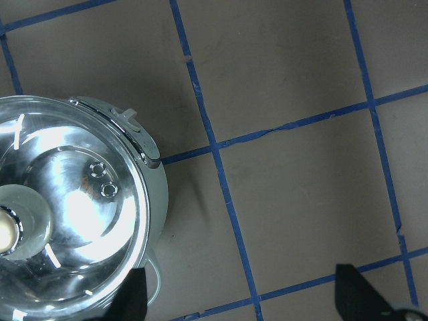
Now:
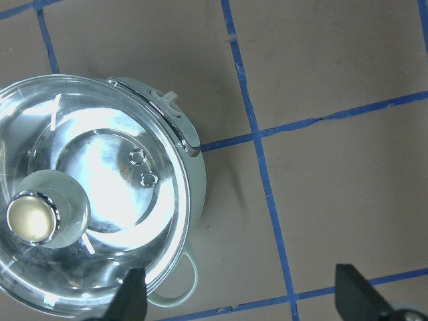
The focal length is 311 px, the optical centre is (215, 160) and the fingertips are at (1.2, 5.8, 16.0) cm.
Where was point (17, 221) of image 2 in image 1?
out of view
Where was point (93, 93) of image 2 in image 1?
[54, 112]
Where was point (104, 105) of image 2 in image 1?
[66, 124]
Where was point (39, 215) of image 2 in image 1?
[2, 227]
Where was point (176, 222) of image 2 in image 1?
[138, 229]
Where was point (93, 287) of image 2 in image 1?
[57, 299]
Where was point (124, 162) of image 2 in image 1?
[85, 175]
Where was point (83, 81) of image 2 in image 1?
[45, 101]
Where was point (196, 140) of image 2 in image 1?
[156, 153]
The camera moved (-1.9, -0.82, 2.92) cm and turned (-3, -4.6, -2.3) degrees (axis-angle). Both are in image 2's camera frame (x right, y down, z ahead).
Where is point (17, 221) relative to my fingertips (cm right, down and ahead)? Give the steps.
In image 1: out of view, so can't triangulate
Depth by eye: about 24.3 cm
Right of the camera = (x - centre x) * depth / focal length = (17 - 215) * 24.3 / 311 = -15.5 cm
Down from the camera = (y - centre y) * depth / focal length = (221 - 160) * 24.3 / 311 = 4.8 cm
Offset = (right, down, depth) - fingertips = (-15.5, 4.8, 24.3) - (1.2, 5.8, 16.0) = (-16.7, -1.0, 8.3) cm
Is that point where the fingertips would close? no
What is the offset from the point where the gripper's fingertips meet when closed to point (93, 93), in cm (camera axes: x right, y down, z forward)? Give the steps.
In image 1: (54, 112)
Lens distortion: small
Corrected for the turn = (54, 112) rotated by (3, 4.6, 2.3) degrees = (85, 91)
Disparity in x = 85 - 93 = -8 px, too small to triangulate
Depth by eye: about 29.6 cm
Right of the camera = (x - centre x) * depth / focal length = (93 - 215) * 29.6 / 311 = -11.6 cm
Down from the camera = (y - centre y) * depth / focal length = (93 - 160) * 29.6 / 311 = -6.4 cm
Offset = (right, down, depth) - fingertips = (-11.6, -6.4, 29.6) - (1.2, 5.8, 16.0) = (-12.8, -12.2, 13.6) cm
Is that point where the fingertips would close? no
